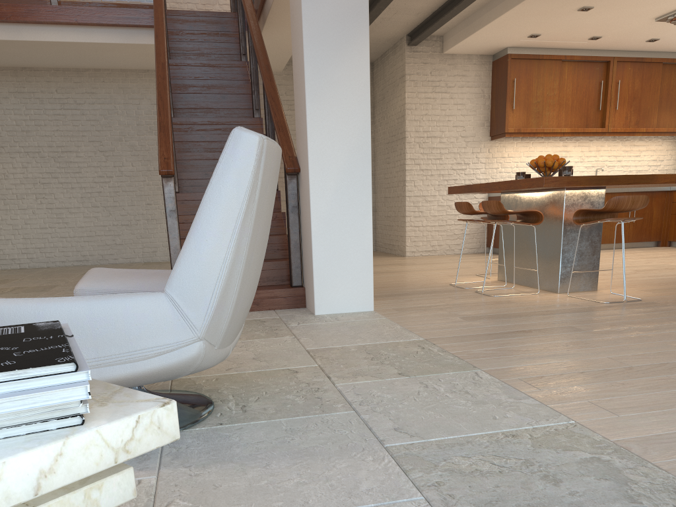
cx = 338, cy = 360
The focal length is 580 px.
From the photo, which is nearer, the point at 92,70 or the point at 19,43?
the point at 19,43

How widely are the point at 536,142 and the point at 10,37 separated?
726cm

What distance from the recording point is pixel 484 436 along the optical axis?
190 centimetres

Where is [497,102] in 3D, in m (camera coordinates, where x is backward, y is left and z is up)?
(-8.27, -2.29, 3.71)

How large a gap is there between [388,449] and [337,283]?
8.17 ft

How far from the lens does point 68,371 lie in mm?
673

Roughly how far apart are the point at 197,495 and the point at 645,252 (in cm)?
838

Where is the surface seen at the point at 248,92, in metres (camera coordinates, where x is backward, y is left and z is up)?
(-6.33, 0.98, 2.96)

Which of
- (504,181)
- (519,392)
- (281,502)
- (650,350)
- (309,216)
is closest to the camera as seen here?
(281,502)

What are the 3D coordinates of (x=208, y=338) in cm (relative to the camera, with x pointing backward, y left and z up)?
(-182, 41, 7)

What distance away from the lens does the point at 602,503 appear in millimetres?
1457

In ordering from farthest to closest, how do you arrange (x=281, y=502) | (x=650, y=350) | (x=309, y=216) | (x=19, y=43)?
(x=19, y=43)
(x=309, y=216)
(x=650, y=350)
(x=281, y=502)

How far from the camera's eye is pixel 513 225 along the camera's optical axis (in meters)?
4.98

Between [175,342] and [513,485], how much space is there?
107 centimetres

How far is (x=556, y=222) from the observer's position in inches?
186

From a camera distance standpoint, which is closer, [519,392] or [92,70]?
[519,392]

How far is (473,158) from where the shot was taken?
859cm

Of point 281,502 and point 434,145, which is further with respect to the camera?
point 434,145

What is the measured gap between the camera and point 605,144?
904 centimetres

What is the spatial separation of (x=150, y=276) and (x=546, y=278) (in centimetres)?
360

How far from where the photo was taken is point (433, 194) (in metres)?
8.58

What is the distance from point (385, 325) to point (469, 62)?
624 cm

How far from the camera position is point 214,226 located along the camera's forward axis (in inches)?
68.4
